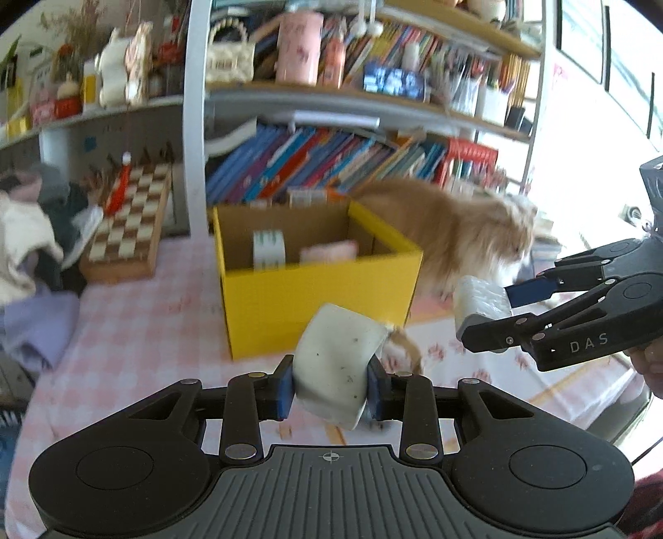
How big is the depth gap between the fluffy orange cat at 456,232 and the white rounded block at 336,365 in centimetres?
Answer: 36.6 cm
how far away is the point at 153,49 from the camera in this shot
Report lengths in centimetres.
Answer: 44.1 cm
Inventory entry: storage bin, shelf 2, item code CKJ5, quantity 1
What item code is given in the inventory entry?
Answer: CKJ5
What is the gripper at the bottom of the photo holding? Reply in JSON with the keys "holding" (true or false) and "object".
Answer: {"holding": true, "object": "white rounded object with dark specks"}
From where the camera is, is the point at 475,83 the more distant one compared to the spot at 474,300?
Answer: yep
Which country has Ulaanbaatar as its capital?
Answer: Mongolia
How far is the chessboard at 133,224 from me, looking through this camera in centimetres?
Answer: 47.1 cm
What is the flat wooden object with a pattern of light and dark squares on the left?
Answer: It is a chessboard.
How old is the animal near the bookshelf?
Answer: Can't tell from the photo.
